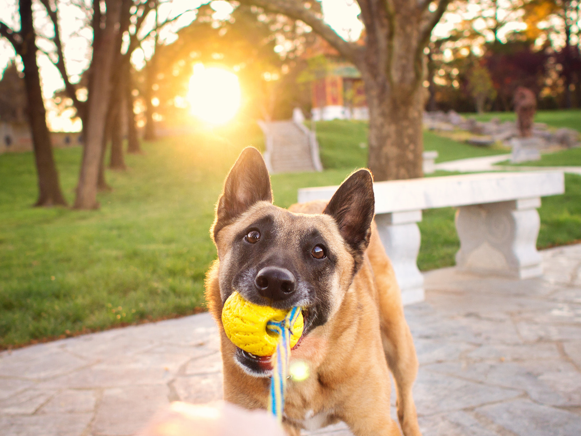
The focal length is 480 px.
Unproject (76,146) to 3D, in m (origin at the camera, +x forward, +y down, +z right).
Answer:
(32.44, -4.81, -14.46)

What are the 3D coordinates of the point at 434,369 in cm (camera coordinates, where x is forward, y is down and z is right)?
(374, 119, 113)

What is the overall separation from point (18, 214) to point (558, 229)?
45.3 feet

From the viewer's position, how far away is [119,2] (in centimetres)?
1354

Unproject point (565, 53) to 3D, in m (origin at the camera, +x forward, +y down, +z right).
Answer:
(48.86, -16.67, 27.93)

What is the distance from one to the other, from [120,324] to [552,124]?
4206cm

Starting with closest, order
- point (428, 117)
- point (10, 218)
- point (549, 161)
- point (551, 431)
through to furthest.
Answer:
point (551, 431) → point (10, 218) → point (549, 161) → point (428, 117)

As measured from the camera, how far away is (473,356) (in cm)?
392

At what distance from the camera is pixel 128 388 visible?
11.9 ft

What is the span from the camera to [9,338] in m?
4.69

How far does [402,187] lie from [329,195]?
98 centimetres

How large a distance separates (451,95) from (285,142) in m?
29.9

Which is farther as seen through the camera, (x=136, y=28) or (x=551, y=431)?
(x=136, y=28)

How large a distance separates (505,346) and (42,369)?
3.94 metres

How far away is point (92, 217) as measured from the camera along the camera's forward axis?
12.9m

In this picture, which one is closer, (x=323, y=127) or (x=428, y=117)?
(x=323, y=127)

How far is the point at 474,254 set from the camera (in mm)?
6692

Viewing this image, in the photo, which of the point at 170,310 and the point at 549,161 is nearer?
the point at 170,310

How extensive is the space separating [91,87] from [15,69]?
2981 centimetres

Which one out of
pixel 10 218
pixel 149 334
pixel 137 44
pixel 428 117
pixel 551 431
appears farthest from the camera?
pixel 428 117

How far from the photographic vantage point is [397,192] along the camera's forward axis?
5069 mm

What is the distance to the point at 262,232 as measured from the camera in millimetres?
2275

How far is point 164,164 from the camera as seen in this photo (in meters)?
25.7
